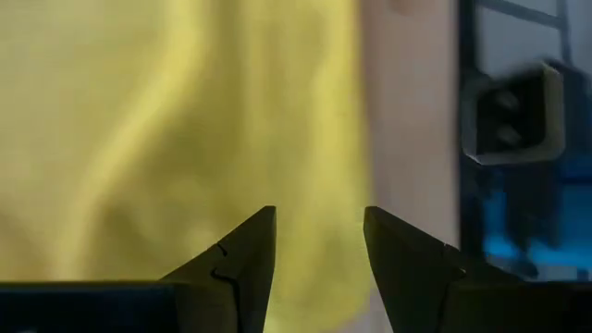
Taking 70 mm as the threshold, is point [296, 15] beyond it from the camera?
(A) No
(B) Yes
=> (B) Yes
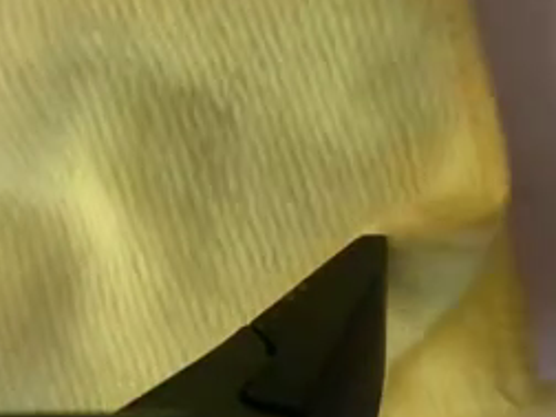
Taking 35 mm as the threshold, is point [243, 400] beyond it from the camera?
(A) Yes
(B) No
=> (A) Yes
